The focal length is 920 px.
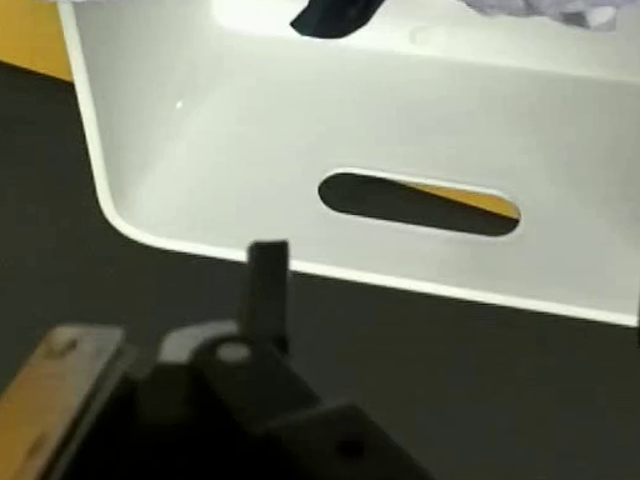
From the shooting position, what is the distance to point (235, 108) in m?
0.47

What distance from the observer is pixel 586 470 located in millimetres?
521

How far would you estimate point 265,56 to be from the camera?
0.49 metres

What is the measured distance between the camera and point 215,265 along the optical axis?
0.55 metres

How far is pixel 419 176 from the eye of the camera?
45.5cm

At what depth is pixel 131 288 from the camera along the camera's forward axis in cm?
53.7

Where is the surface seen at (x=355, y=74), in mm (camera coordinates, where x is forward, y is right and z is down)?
(487, 19, -89)

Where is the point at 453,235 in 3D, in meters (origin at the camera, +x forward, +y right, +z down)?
(0.433, 0.063, -0.002)

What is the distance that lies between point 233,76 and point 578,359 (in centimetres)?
26.4

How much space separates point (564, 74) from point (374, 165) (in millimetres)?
122

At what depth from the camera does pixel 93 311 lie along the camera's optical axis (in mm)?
528

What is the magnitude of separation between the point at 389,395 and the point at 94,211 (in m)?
0.21

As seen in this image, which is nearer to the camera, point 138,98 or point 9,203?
point 138,98

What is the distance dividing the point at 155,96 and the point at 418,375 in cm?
22.2

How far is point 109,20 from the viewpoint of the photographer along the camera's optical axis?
1.250ft

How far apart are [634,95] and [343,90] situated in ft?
0.51

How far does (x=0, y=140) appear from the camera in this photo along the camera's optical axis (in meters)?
0.57

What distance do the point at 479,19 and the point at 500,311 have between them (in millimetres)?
181

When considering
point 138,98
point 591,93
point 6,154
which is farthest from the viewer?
point 6,154

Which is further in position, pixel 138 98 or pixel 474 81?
pixel 474 81

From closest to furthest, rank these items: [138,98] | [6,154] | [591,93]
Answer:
1. [138,98]
2. [591,93]
3. [6,154]

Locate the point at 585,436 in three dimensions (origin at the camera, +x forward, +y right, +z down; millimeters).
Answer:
(530, 152, 112)
